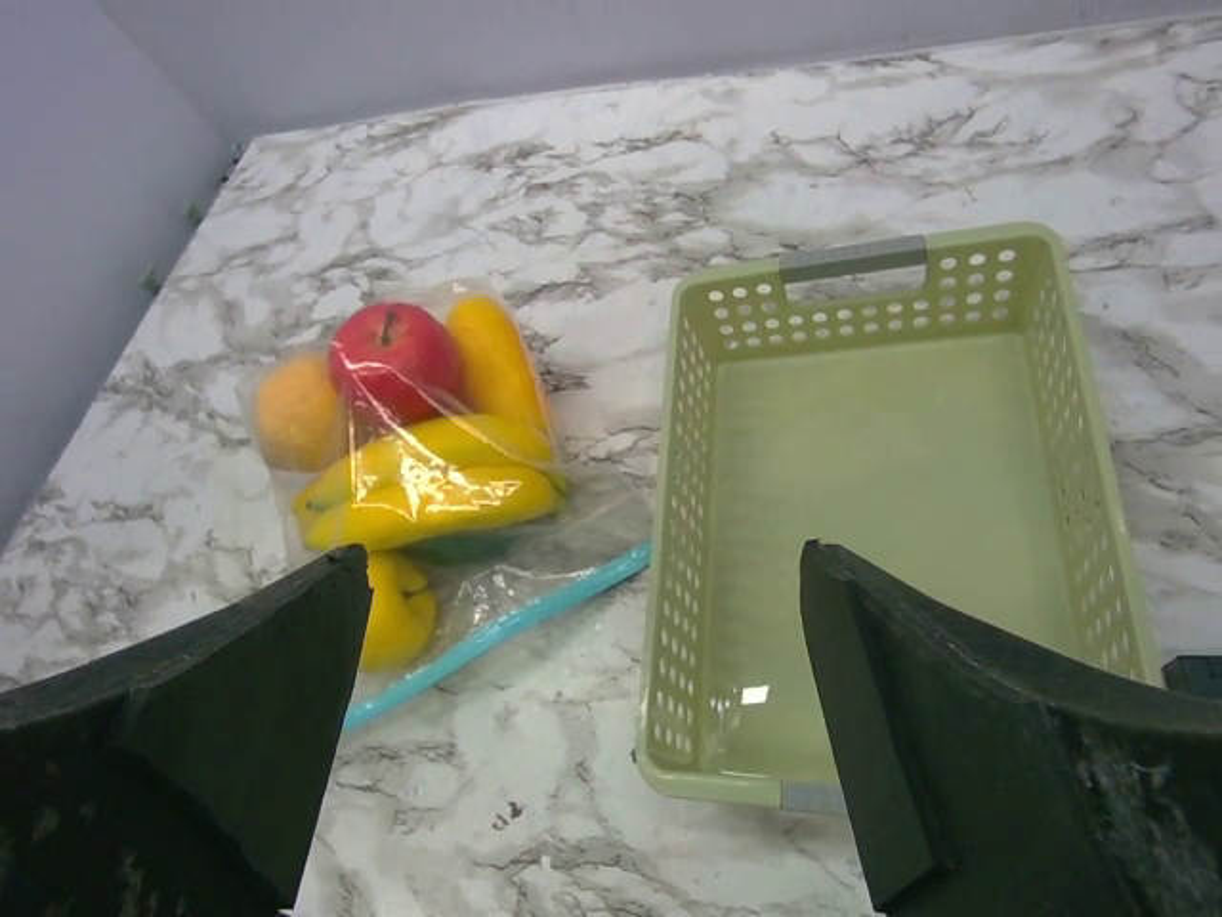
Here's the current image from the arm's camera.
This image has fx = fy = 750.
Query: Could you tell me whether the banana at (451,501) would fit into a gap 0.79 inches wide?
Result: No.
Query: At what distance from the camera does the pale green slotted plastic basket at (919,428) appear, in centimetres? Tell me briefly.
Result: Measured from the camera, the pale green slotted plastic basket at (919,428) is 44.9 centimetres away.
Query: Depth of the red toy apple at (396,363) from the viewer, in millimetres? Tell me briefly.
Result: The red toy apple at (396,363) has a depth from the camera of 430 millimetres.
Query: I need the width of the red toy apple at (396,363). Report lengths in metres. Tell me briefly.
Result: The real width of the red toy apple at (396,363) is roughly 0.072 metres.
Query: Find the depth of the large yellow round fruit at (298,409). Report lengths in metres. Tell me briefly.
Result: The depth of the large yellow round fruit at (298,409) is 0.463 metres.
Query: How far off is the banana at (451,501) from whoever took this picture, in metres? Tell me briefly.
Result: In this image, the depth of the banana at (451,501) is roughly 0.431 metres.
